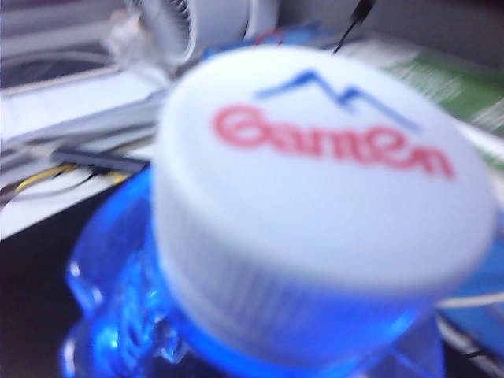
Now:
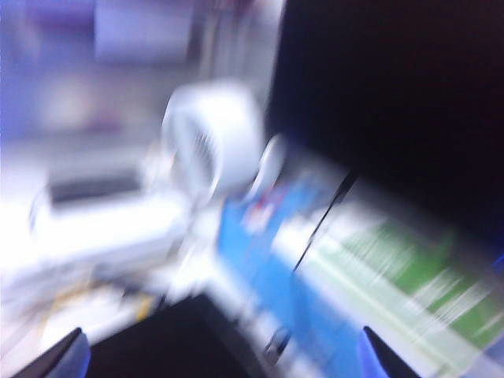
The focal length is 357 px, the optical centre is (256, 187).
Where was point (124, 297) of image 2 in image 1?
[92, 178]
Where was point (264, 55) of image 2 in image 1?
out of view
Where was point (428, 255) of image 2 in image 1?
[481, 82]
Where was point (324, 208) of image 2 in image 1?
[337, 45]
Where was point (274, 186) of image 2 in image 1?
[269, 34]
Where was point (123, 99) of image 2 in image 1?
out of view
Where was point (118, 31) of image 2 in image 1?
out of view
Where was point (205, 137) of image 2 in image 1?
out of view
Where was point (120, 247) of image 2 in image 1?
[86, 131]
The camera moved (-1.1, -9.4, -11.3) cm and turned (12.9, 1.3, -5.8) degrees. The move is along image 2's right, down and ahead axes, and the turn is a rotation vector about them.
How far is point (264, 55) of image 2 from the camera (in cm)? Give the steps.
Same point in image 1: out of view, so can't triangulate
Depth ≈ 79.2 cm
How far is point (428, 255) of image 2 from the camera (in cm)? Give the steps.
Same point in image 1: (481, 82)
Lens distortion: small
Corrected for the turn = (481, 82) rotated by (-12.9, -1.3, 5.8) degrees = (468, 187)
Parallax in y = 187 - 255 = -68 px
Pixels from centre = 187 - 187 = 0 px
Depth = (focal length · move down - pixels from centre · move ahead) / parallax = (357 · (-9.4) - 0 · (-11.3)) / (-68) = (-3355.8 - 0) / (-68) = -3355.8 / (-68) = 49.4 cm
